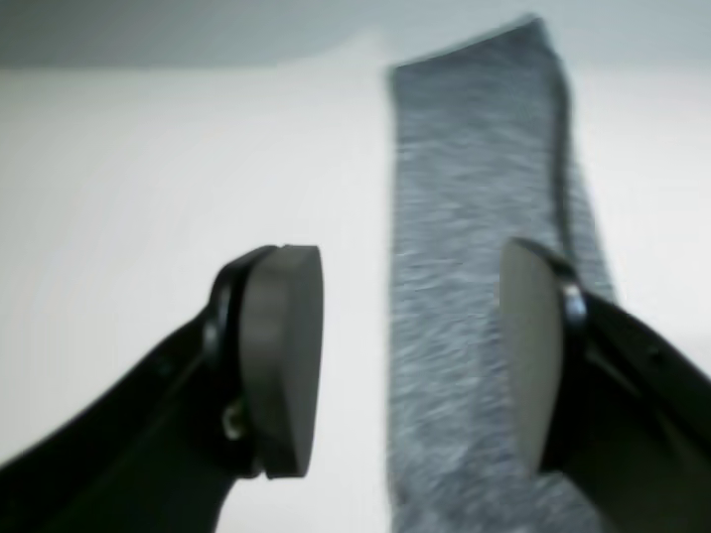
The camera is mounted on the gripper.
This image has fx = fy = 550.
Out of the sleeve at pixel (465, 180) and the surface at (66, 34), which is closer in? The sleeve at pixel (465, 180), I think.
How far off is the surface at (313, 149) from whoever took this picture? The surface at (313, 149) sits about 358 mm away.
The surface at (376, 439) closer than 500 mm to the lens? yes
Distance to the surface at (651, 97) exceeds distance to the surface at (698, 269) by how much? 56 mm.
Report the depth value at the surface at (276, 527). It's roughly 251 mm from the lens.
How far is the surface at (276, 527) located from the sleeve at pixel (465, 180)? approx 206 mm
